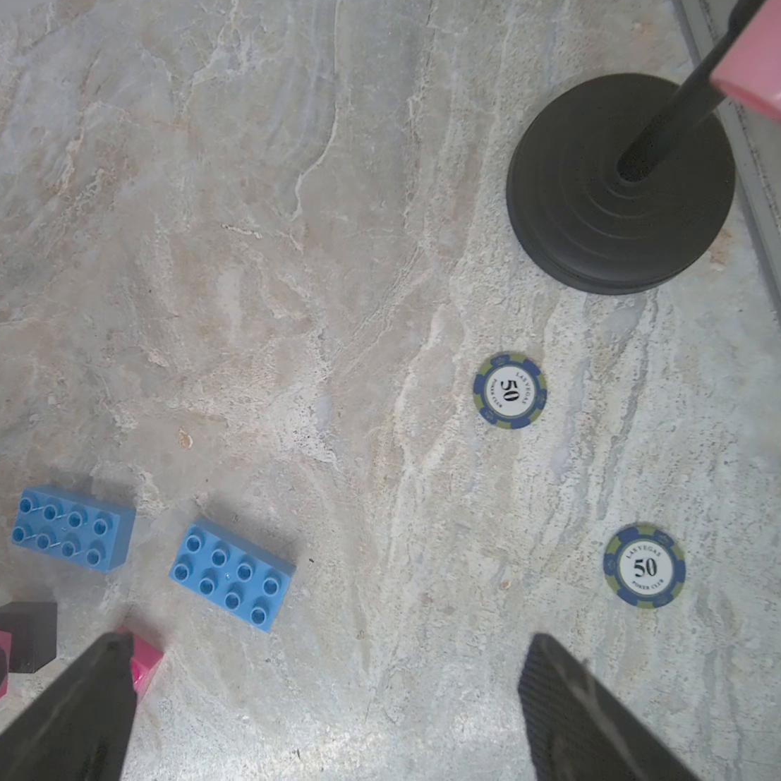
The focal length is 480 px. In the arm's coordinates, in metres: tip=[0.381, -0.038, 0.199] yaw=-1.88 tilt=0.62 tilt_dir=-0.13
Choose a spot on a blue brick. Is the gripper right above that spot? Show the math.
Blue brick: pixel (227, 571)
Spot straight below the gripper: (365, 524)
Offset right in the picture ≈ -0.076 m
Offset up in the picture ≈ -0.023 m
Picture right, in the arm's axes = (cos(yaw), sin(yaw)) = (cos(-1.88), sin(-1.88)) = (-0.304, -0.953)
Picture up, in the arm's axes = (-sin(yaw), cos(yaw)) = (0.953, -0.304)
Move = offset right * picture right + offset up * picture up = -0.076 * (-0.304, -0.953) + (-0.023) * (0.953, -0.304) = (0.001, 0.079) m
Goal = tip + move = (0.381, -0.038) + (0.001, 0.079) = (0.382, 0.041) m
Length of the move = sqrt(0.001^2 + 0.079^2) = 0.079 m
Lined up (within 0.02 m)? 0.079 >= 0.02, so no
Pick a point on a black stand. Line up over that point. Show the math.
Black stand: pixel (618, 200)
Spot straight below the gripper: (365, 524)
Offset right in the picture ≈ 0.137 m
Offset up in the picture ≈ 0.165 m
Picture right, in the arm's axes = (cos(yaw), sin(yaw)) = (cos(-1.88), sin(-1.88)) = (-0.304, -0.953)
Picture up, in the arm's axes = (-sin(yaw), cos(yaw)) = (0.953, -0.304)
Move = offset right * picture right + offset up * picture up = 0.137 * (-0.304, -0.953) + 0.165 * (0.953, -0.304) = (0.116, -0.181) m
Goal = tip + move = (0.381, -0.038) + (0.116, -0.181) = (0.497, -0.219) m
Length of the move = sqrt(0.116^2 + (-0.181)^2) = 0.215 m
Lined up to begin with (within 0.02 m)? 0.215 >= 0.02, so no
